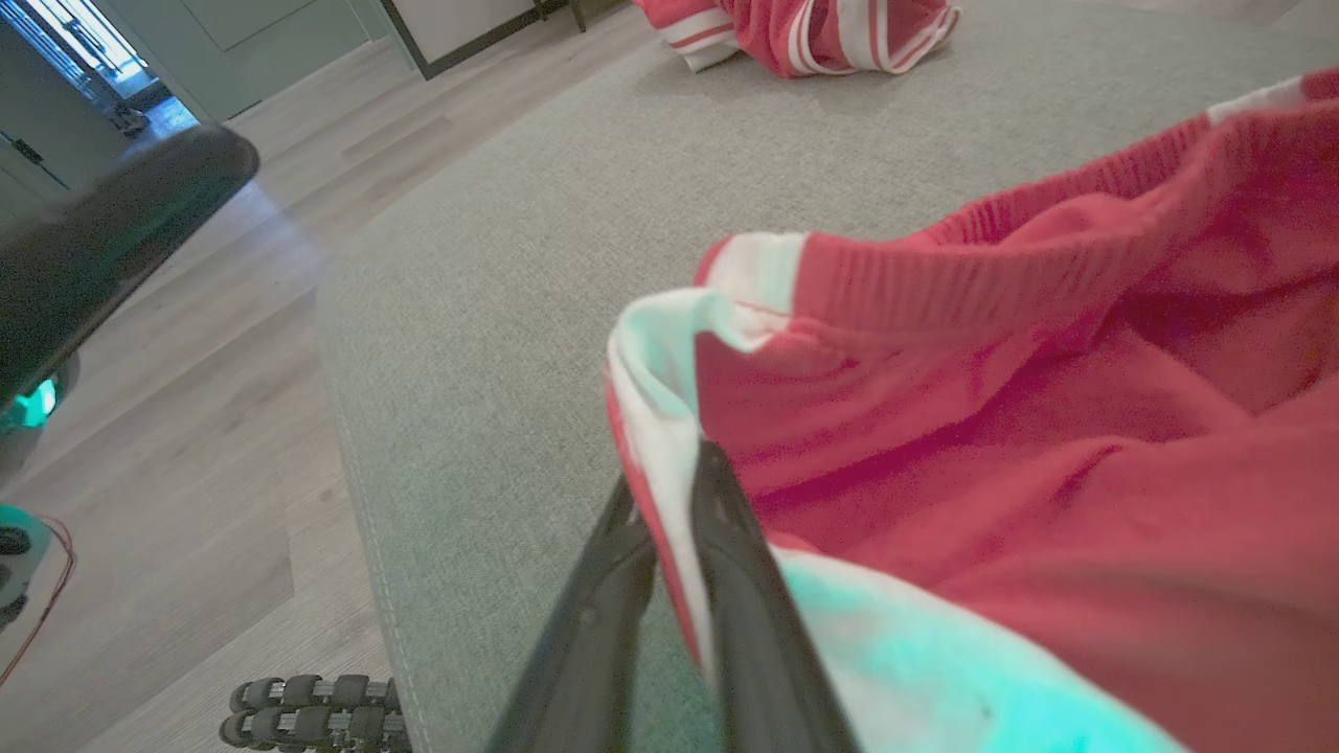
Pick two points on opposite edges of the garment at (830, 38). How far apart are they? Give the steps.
Real size ≈ 15.6 cm
Opposite edges: (664, 38), (947, 38)
Size in pixels = 947 - 664 = 283 px
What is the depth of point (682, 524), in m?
0.080
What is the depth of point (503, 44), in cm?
175.5
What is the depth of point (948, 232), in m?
0.152
